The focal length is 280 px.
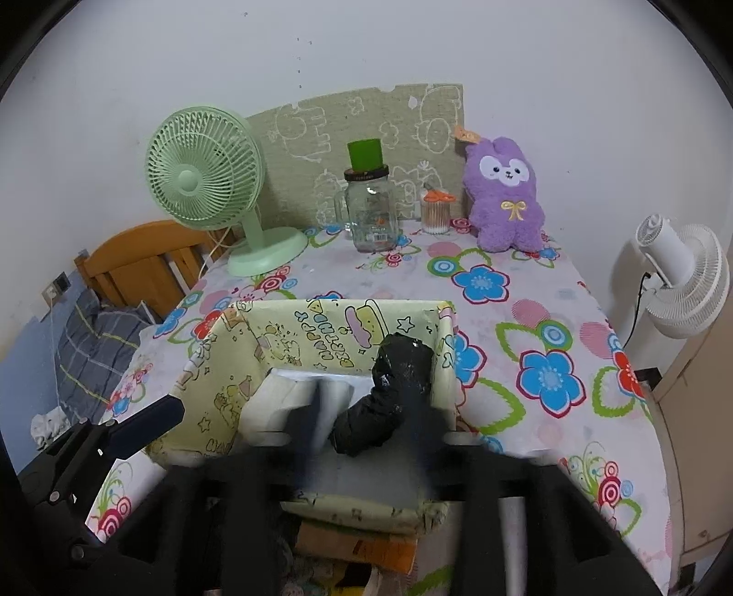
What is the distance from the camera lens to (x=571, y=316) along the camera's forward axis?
11.45 inches

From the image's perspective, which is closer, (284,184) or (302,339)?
(302,339)

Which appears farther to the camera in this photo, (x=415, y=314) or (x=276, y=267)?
(x=276, y=267)

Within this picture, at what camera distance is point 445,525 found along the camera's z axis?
0.16 meters

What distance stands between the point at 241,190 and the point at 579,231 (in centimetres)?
69.8

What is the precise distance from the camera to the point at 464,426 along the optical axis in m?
0.22

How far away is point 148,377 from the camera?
322 mm

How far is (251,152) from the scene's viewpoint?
329mm

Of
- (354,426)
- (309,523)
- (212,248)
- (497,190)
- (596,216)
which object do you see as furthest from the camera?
(212,248)

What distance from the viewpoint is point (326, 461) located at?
0.21 m

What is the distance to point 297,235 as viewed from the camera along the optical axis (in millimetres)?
543

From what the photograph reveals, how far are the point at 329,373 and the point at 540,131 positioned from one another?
1.881ft

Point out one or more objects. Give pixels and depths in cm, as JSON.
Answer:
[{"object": "box", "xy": [220, 366], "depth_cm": 22.1}]

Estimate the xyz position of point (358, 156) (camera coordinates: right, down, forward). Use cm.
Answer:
(-0.9, -23.9, 38.1)

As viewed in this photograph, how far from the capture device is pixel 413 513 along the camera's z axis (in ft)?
0.33

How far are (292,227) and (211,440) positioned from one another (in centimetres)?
52.5

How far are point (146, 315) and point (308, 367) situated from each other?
0.92 m

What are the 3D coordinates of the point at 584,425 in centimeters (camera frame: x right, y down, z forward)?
(20.6, 10.4, 18.8)
